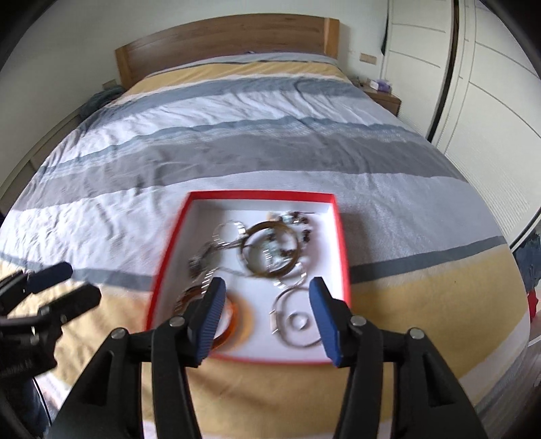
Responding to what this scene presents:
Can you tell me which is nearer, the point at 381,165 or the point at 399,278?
the point at 399,278

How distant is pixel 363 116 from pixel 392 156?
0.27m

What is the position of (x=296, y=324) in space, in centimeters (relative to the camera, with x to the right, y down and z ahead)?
(3.1, 10.4, 20.6)

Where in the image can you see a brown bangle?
(271, 252)

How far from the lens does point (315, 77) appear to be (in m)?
0.94

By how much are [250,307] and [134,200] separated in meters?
0.28

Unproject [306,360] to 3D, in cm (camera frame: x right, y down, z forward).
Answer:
(4.0, 13.7, 18.1)

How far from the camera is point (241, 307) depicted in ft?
0.72

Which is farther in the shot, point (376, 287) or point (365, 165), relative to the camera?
point (365, 165)

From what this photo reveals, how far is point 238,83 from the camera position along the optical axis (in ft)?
2.76

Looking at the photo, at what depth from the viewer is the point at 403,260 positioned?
0.24m

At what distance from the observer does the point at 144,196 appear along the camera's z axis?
12.97 inches

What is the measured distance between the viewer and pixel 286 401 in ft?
0.49

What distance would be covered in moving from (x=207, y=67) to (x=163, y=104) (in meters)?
0.56

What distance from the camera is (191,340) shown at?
0.224ft

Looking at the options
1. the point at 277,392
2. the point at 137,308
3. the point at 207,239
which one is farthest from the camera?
the point at 207,239

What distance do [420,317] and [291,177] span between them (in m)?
0.29

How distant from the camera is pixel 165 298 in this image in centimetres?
21.3

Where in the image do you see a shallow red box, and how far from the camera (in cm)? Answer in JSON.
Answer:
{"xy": [338, 237], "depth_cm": 23.5}

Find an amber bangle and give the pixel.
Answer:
[234, 320]

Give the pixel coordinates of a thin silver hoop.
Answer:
(298,321)
